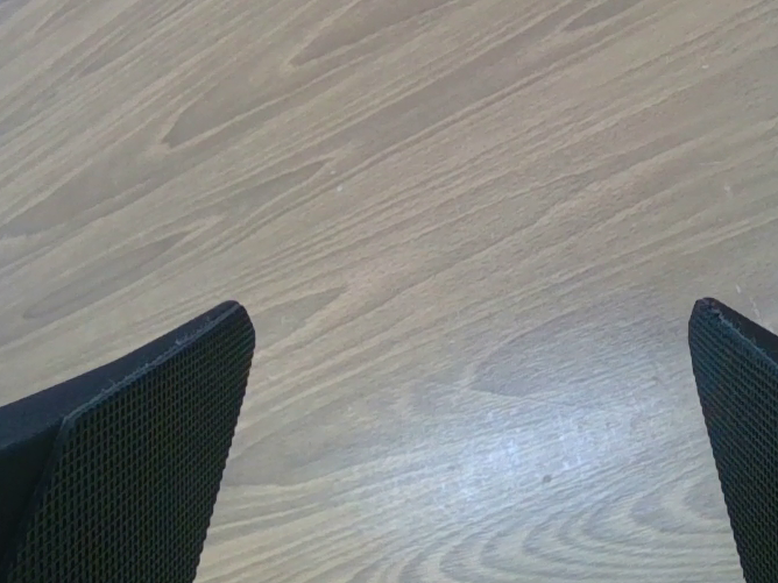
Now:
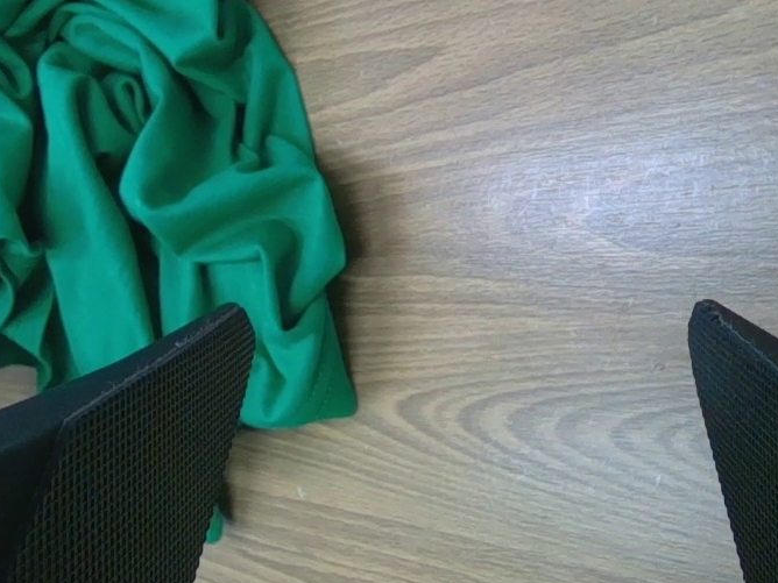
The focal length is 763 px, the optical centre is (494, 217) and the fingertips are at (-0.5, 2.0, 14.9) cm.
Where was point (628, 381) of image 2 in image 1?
[526, 500]
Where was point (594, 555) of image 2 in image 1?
out of view
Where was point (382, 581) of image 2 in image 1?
out of view
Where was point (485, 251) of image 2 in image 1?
[398, 432]
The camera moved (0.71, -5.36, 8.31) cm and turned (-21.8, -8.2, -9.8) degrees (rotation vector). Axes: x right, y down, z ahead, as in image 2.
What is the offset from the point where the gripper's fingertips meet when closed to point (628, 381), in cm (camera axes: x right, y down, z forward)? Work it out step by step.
Same point in image 1: (526, 500)
Lens distortion: small
With the camera's turn undone = (526, 500) rotated by (21.8, 8.2, 9.8) degrees = (610, 210)
Shift in y = 210 - 381 = -171 px
Pixels from centre = 210 - 217 = -7 px
Depth = (focal length * move down - pixels from centre * move ahead) / shift = (763 * (-5.36) - (-7) * 8.31) / (-171) = (-4089.68 - (-58.17)) / (-171) = -4031.51 / (-171) = 23.6 cm
Right of the camera = (x - centre x) * depth / focal length = (628 - 494) * 23.6 / 763 = 4.1 cm
Down from the camera = (y - centre y) * depth / focal length = (381 - 217) * 23.6 / 763 = 5.1 cm
Offset = (right, down, depth) - fingertips = (4.1, 5.1, 23.6) - (-0.5, 2.0, 14.9) = (4.6, 3.1, 8.7) cm
Between the fingers? no
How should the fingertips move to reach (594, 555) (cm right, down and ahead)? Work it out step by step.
Same point in image 1: out of view, so can't triangulate
Depth ~ 24.3 cm
Right of the camera = (x - centre x) * depth / focal length = (594 - 494) * 24.3 / 763 = 3.2 cm
Down from the camera = (y - centre y) * depth / focal length = (555 - 217) * 24.3 / 763 = 10.8 cm
Offset = (right, down, depth) - fingertips = (3.2, 10.8, 24.3) - (-0.5, 2.0, 14.9) = (3.7, 8.8, 9.4) cm
Between the fingers? no
